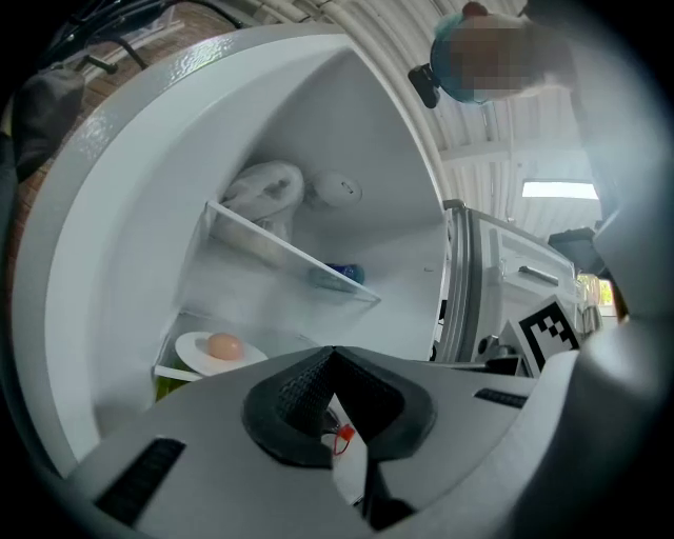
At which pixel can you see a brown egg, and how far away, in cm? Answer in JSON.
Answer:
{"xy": [222, 345], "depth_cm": 19.3}

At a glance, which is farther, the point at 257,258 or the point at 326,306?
the point at 326,306

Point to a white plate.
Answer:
(200,356)

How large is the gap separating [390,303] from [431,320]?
0.11 meters

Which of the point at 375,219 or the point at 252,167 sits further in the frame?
the point at 375,219

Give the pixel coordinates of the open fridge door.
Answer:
(507,278)

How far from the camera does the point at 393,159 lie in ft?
0.82

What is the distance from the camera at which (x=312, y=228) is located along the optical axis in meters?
0.57

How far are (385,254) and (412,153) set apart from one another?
270mm

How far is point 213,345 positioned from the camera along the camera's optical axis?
0.620ft

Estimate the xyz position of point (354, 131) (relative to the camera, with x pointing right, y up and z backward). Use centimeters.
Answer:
(3.5, 23.3, -21.4)

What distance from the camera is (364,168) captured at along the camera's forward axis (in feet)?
0.94

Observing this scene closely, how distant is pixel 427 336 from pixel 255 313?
465mm

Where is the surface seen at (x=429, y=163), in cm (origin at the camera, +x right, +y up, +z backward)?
(18.2, 20.3, -24.2)

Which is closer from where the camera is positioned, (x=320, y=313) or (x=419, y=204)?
(x=419, y=204)

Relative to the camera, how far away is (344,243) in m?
0.57

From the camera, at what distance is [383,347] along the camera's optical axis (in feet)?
1.15

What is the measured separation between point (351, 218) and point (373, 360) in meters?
0.43

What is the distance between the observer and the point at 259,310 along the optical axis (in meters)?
0.46

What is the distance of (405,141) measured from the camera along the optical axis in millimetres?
208
